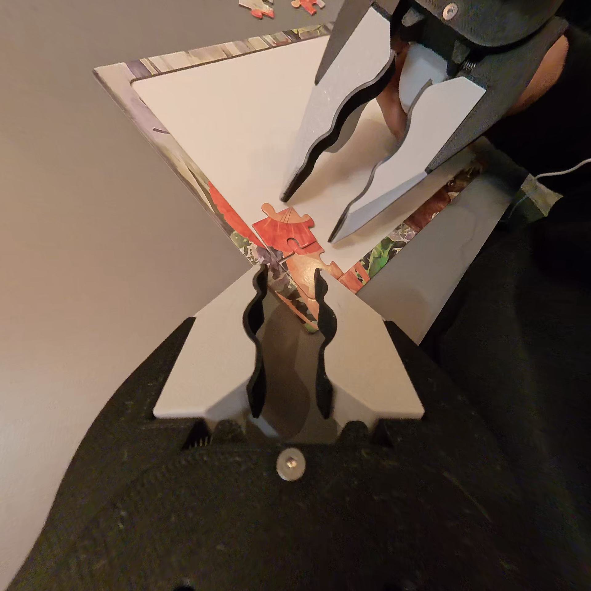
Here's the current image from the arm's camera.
Question: I need to know: is point (370, 239) over 50 cm from the camera? Answer yes or no.
Answer: no

Question: Say the depth of point (30, 277). Answer in cm. A rough figure will do.
Answer: 12 cm

Question: Report the depth value at point (341, 110). Answer in cm. A rough figure will do.
Answer: 14 cm

